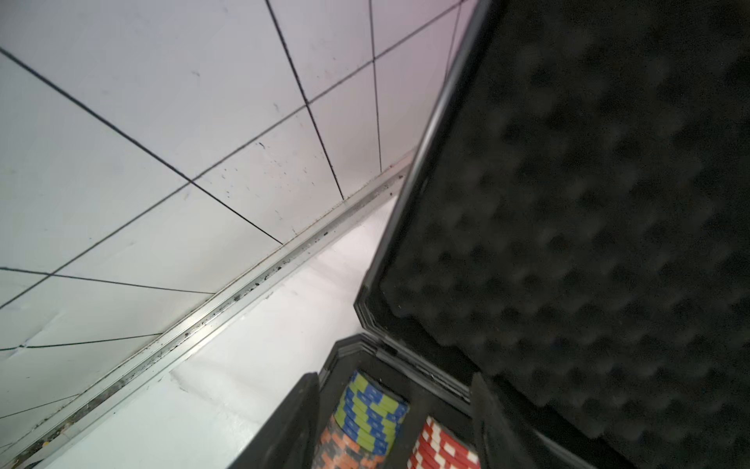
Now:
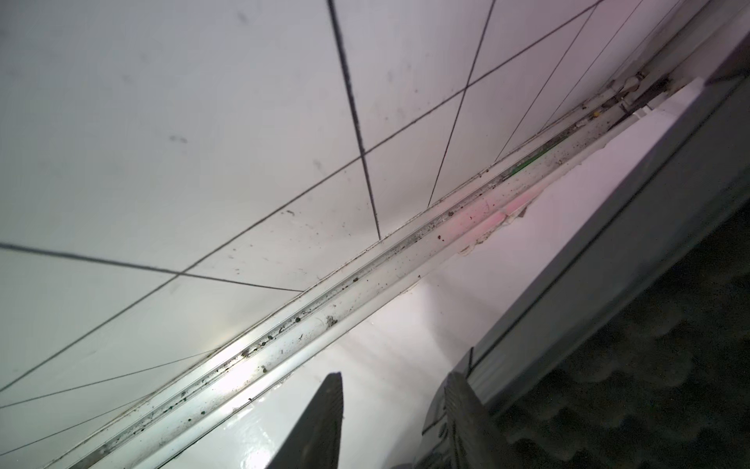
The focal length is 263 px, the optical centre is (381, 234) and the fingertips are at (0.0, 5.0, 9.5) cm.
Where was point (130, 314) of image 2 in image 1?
[157, 212]
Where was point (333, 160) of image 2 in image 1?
[286, 105]
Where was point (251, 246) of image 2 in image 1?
[237, 171]
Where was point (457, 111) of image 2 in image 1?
[373, 79]
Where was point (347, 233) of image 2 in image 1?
[311, 181]
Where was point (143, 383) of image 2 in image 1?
[158, 311]
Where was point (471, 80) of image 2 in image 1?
[376, 54]
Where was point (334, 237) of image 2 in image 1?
[300, 183]
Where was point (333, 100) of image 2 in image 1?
[277, 58]
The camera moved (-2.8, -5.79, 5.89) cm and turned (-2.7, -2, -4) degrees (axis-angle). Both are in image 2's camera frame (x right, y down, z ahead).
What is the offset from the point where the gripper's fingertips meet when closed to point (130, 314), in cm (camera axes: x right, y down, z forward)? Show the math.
Match in image 1: (157, 212)
Lens distortion: small
Without the rotation = (157, 212) rotated by (2.7, 2, 4) degrees = (173, 185)
Disparity in y = 185 - 314 = -129 px
Pixels from centre = 185 - 234 = -49 px
Depth = (focal length × move down - pixels from centre × move ahead) / disparity = (263 × (-5.79) - (-49) × 5.89) / (-129) = (-1522.77 - (-288.61)) / (-129) = -1234.16 / (-129) = 9.6 cm
Right of the camera ≈ -9.2 cm
Down from the camera ≈ 2.7 cm
Offset = (right, down, depth) - fingertips = (-9.2, 2.7, 9.6) - (0.0, 5.0, 9.5) = (-9.2, -2.3, 0.1) cm
Would closing now pinch that exact spot? no
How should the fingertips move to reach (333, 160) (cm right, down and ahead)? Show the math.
Match in image 1: (286, 105)
Lens distortion: small, but non-square pixels can throw off triangulation
Estimated depth ≈ 10.1 cm
Right of the camera = (x - centre x) × depth / focal length = (333 - 381) × 10.1 / 263 = -1.8 cm
Down from the camera = (y - centre y) × depth / focal length = (160 - 234) × 10.1 / 263 = -2.8 cm
Offset = (right, down, depth) - fingertips = (-1.8, -2.8, 10.1) - (0.0, 5.0, 9.5) = (-1.8, -7.8, 0.6) cm
Would closing now pinch that exact spot? no
